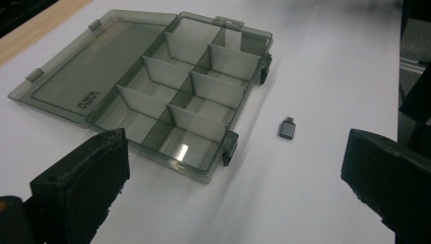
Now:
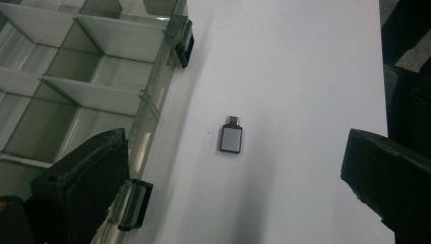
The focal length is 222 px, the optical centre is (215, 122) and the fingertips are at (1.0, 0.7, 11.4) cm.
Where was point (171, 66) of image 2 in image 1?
[255, 81]
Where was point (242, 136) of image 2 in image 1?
[295, 129]
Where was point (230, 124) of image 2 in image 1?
[287, 121]
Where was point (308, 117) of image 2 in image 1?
[339, 125]
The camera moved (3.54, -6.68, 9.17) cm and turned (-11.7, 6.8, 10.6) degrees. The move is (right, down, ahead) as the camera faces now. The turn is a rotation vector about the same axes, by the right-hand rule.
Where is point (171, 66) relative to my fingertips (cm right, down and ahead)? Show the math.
In image 1: (255, 81)
Lens distortion: small
With the camera's turn undone = (255, 81) rotated by (11.7, -6.8, -10.6) degrees = (217, 28)
Disparity in x = 217 − 171 = 46 px
Pixels from centre = 217 − 215 = 2 px
Depth = (focal length × move right − pixels from centre × move ahead) ÷ disparity = (222 × 3.54 − 2 × 9.17) ÷ 46 = (785.88 − 18.34) ÷ 46 = 767.54 ÷ 46 = 16.7 cm
Right of the camera = (x − centre x) × depth ÷ focal length = (171 − 215) × 16.7 ÷ 222 = -3.3 cm
Down from the camera = (y − centre y) × depth ÷ focal length = (66 − 122) × 16.7 ÷ 222 = -4.2 cm
From the fingertips = (right, down, depth) − fingertips = (-3.3, -4.2, 16.7) − (1.0, 0.7, 11.4) = (-4.3, -4.9, 5.3) cm
Between the fingers? no
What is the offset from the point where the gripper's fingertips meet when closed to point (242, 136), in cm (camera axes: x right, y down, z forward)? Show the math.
In image 1: (295, 129)
Lens distortion: small
With the camera's turn undone = (295, 129) rotated by (11.7, -6.8, -10.6) degrees = (263, 72)
Disparity in y = 72 − 136 = -64 px
Pixels from centre = 72 − 122 = -50 px
Depth = (focal length × move down − pixels from centre × move ahead) ÷ disparity = (222 × (-6.68) − (-50) × 9.17) ÷ (-64) = (-1482.96 − (-458.5)) ÷ (-64) = -1024.46 ÷ (-64) = 16.0 cm
Right of the camera = (x − centre x) × depth ÷ focal length = (242 − 215) × 16.0 ÷ 222 = 1.9 cm
Down from the camera = (y − centre y) × depth ÷ focal length = (136 − 122) × 16.0 ÷ 222 = 1.0 cm
From the fingertips = (right, down, depth) − fingertips = (1.9, 1.0, 16.0) − (1.0, 0.7, 11.4) = (0.9, 0.3, 4.6) cm
Between the fingers? no
